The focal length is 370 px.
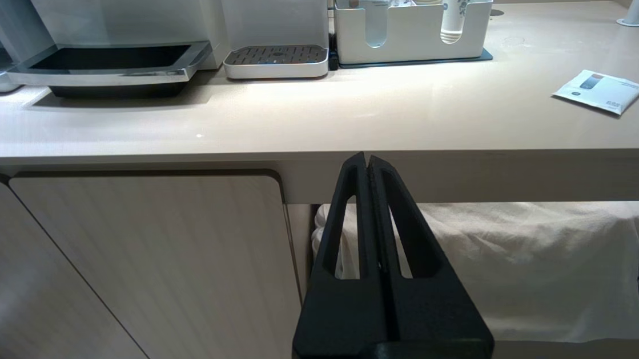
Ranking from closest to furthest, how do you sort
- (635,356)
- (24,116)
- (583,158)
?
(583,158)
(24,116)
(635,356)

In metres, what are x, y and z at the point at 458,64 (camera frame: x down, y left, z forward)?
(-0.220, -0.264, 0.697)

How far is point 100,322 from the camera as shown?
829mm

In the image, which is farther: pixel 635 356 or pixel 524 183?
pixel 635 356

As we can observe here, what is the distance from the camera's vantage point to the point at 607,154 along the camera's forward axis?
475 mm

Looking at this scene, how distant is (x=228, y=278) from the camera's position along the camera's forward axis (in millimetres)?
683

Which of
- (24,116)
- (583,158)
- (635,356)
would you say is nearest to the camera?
(583,158)

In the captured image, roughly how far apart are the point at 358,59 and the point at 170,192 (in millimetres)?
409

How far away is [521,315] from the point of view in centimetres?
80.2

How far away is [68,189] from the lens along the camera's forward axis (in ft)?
1.85

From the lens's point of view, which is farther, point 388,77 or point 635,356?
point 635,356

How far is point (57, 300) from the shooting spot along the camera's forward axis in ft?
2.55

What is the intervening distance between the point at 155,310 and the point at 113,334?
0.18m

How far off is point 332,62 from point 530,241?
0.55 metres

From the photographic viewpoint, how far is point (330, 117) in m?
0.57

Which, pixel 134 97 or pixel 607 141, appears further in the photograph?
pixel 134 97

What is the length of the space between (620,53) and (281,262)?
0.76 metres

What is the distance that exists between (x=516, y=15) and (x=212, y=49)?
0.74 metres

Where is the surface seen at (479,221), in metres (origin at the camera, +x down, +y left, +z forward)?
(0.094, -0.353, 0.801)

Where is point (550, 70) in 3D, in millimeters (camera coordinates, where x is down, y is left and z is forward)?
(-198, -419, 655)

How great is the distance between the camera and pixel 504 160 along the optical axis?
491mm

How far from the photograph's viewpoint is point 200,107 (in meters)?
0.62

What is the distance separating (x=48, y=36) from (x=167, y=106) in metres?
0.32
